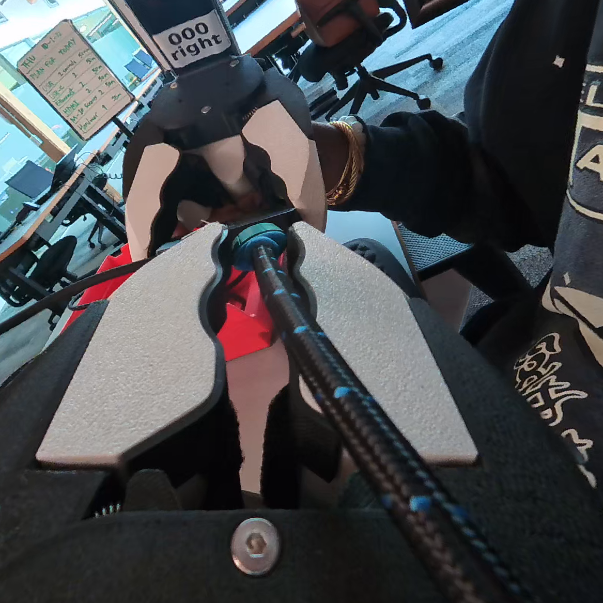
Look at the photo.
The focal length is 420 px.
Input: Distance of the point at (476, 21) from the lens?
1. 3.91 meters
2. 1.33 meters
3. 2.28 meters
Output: 3
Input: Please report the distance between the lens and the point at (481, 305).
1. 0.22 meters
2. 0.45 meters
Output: 2
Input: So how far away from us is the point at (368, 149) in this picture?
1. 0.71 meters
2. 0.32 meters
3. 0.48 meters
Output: 2
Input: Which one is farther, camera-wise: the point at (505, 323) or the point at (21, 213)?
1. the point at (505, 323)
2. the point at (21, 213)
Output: 2
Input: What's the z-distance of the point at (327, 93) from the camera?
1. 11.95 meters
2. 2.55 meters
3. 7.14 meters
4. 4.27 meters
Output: 2
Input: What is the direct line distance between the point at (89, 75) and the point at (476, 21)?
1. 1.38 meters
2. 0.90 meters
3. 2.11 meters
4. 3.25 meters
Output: 3
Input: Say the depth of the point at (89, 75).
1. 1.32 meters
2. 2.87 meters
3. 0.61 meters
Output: 1
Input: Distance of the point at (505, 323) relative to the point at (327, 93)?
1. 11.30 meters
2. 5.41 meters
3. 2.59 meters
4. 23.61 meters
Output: 3
